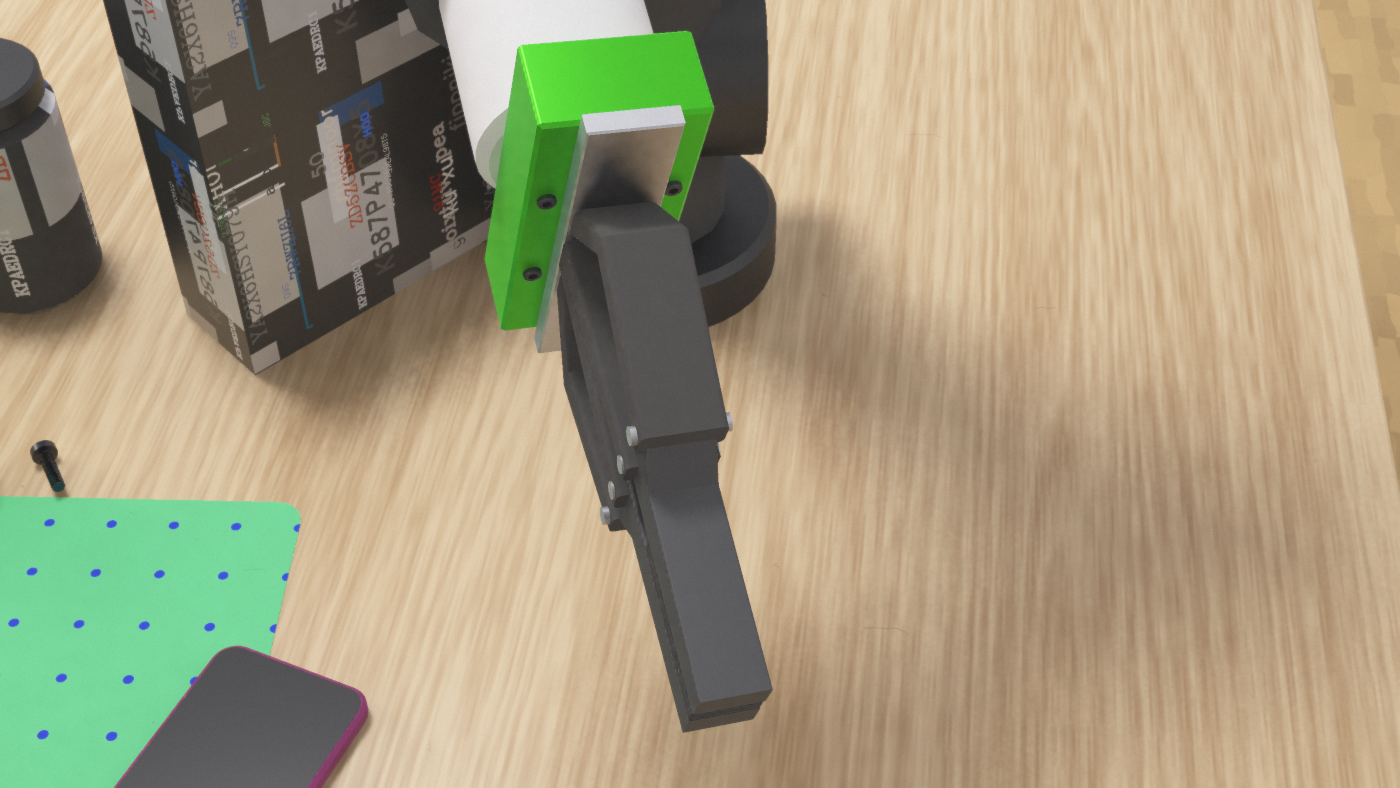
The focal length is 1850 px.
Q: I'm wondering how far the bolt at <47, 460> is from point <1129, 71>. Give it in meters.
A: 0.609 meters
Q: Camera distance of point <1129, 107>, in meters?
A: 1.012 meters
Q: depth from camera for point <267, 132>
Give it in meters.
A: 0.791 meters
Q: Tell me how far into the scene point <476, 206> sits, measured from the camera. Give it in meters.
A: 0.913 meters
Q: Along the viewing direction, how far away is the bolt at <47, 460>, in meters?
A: 0.816 meters
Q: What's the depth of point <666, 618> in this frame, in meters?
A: 0.428 meters
